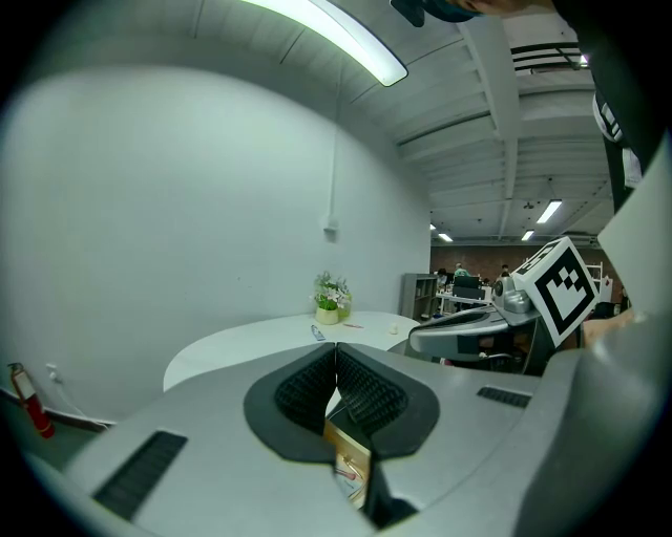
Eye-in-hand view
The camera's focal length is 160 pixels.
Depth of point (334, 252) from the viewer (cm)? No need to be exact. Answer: about 109 centimetres
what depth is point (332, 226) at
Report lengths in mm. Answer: about 1016 millimetres
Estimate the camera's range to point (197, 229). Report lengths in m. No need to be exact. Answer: about 0.59 metres
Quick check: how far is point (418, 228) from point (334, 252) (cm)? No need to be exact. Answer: about 147 centimetres
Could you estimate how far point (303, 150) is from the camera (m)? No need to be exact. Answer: about 0.90 metres
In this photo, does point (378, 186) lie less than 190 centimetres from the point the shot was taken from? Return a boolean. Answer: true
